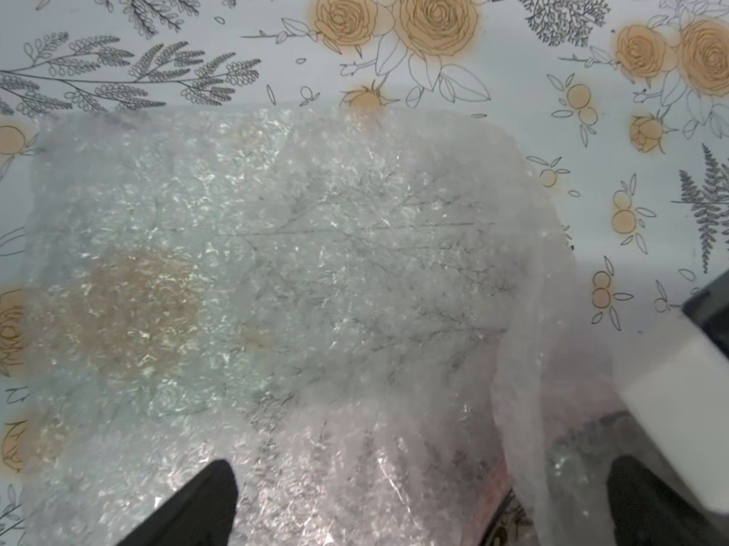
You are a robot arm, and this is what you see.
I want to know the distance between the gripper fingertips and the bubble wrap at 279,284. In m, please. 0.093
